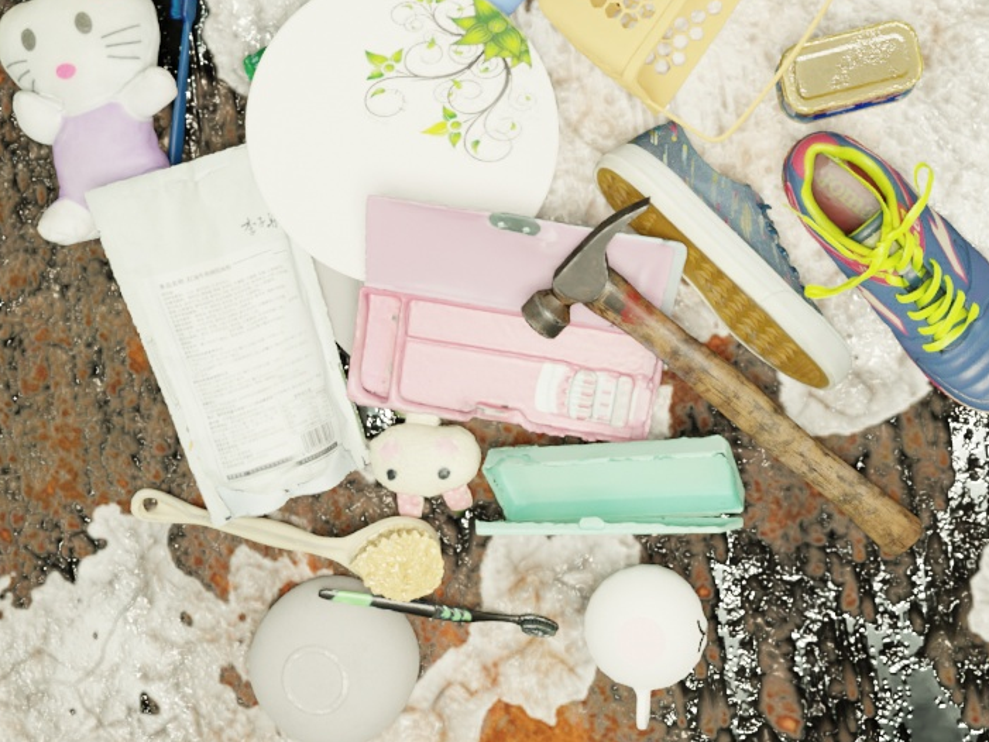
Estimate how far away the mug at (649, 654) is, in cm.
95.9
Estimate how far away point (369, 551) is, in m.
0.987
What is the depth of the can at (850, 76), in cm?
91.8
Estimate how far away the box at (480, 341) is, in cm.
95.4
